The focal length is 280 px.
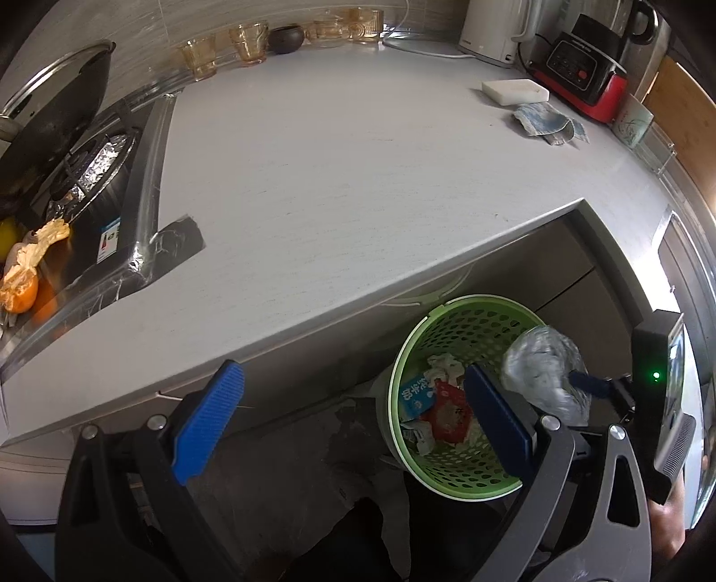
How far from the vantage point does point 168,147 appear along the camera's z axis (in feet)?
0.80

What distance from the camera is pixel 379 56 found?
0.37 m

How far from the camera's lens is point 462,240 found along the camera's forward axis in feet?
0.61

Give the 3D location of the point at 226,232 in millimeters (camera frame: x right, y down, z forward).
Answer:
(-94, -44, 186)

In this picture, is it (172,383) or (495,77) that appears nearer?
(172,383)

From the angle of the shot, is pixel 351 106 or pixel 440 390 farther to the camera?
pixel 440 390

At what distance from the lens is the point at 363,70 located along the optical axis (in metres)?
0.33

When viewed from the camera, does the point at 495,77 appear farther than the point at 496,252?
Yes

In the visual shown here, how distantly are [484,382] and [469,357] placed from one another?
1.496 ft

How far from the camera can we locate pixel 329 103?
26.9cm

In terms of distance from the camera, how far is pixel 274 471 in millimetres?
816

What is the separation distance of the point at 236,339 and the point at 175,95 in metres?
0.49

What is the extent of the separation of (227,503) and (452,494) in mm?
970

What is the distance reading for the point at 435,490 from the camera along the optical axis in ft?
0.78

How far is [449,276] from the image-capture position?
0.25 metres

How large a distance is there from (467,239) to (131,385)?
0.855 feet

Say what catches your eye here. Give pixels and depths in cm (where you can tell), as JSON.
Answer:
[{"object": "wok", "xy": [54, 112]}, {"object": "blue carton", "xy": [416, 394], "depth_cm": 48.1}]

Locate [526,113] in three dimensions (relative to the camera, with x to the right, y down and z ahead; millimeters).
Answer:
(239, -246, 263)
